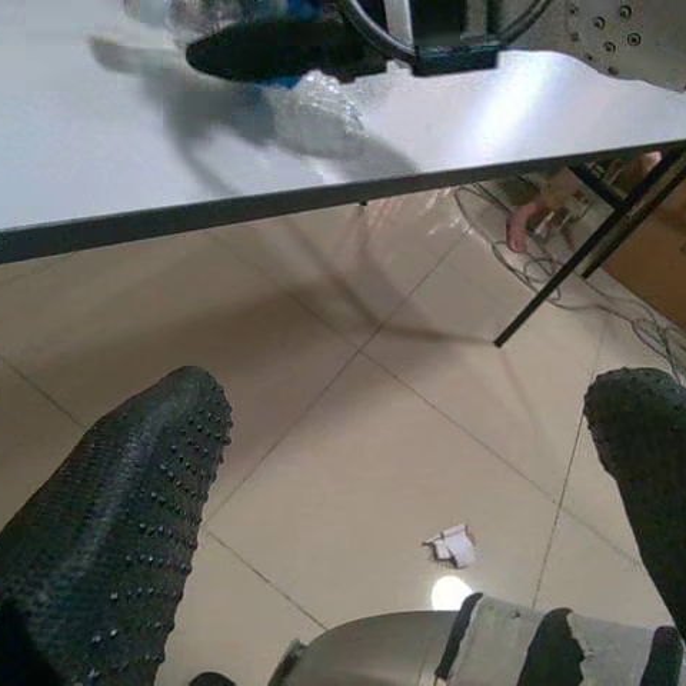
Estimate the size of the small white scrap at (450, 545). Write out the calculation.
True size ≈ 7.1 cm
Opposite edges: (443, 530), (462, 568)
Size in the image = √((462 - 443)² + (568 - 530)²) = 42 px
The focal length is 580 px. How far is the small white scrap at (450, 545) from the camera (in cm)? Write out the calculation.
Distance = focal length · true size / size in the image = 580 · 7.1 / 42 = 98.0 cm
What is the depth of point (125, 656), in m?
0.06
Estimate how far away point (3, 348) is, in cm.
88.4
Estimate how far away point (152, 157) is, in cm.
23.2
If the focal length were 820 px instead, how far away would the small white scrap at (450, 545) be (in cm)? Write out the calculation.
Distance = focal length · true size / size in the image = 820 · 7.1 / 42 = 138.6 cm
